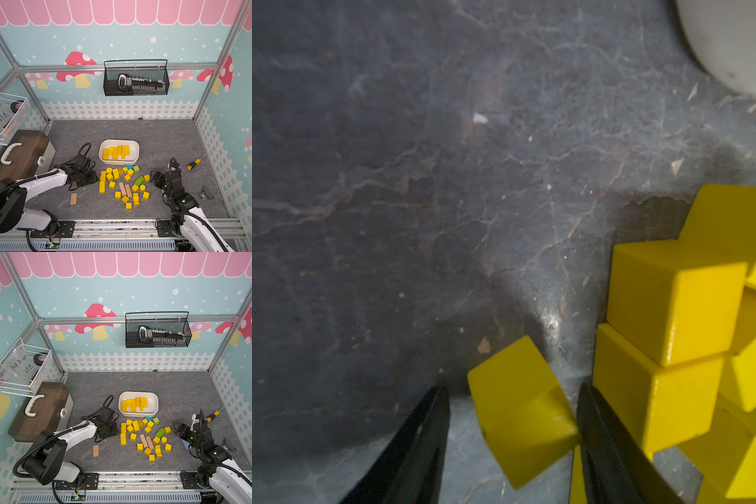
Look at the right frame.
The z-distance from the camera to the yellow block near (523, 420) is eight centimetres.
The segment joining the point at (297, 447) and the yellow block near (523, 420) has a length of seven centimetres.
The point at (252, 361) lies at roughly eight centimetres from the camera.
